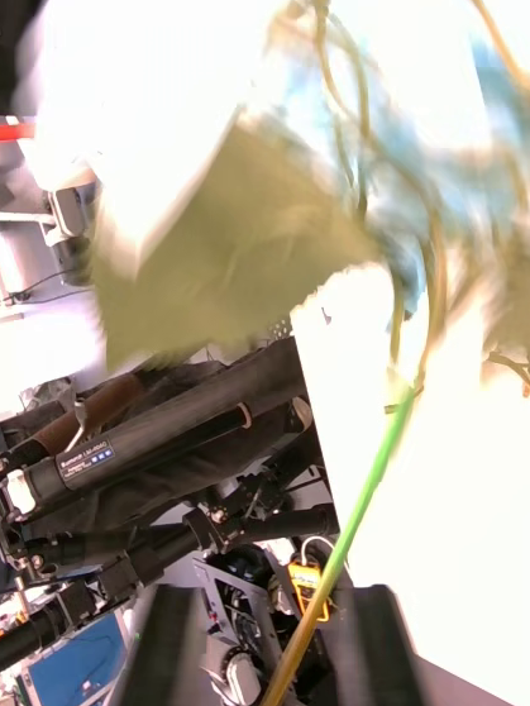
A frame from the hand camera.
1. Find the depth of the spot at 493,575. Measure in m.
0.343 m
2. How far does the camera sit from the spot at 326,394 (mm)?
415 mm
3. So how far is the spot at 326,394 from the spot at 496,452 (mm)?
143 mm
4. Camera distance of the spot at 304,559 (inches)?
60.0 in
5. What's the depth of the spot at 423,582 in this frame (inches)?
15.6 in
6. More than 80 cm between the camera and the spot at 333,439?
No
